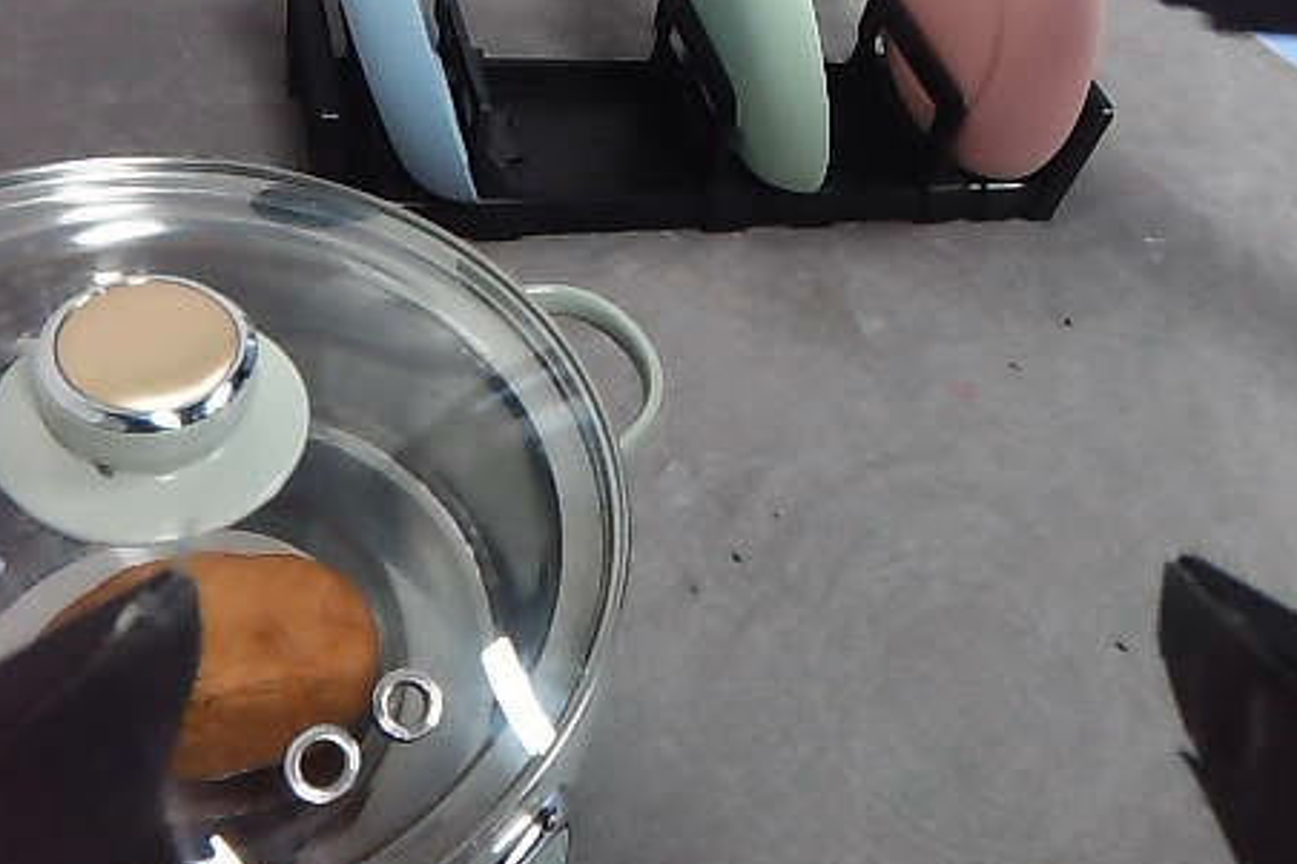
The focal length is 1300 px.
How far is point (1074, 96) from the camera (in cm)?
62.4
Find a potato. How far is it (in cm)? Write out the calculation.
Location: (288, 630)
Endpoints: (273, 762), (288, 556)
Size in pixels = sqrt((288 - 273)**2 + (762 - 556)**2) = 207 px
Physical size ~ 5.5 cm
Depth = focal length * physical size / size in pixels = 1300 * 5.5 / 207 = 34.5 cm
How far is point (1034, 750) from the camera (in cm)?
49.9
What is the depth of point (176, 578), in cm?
12.9
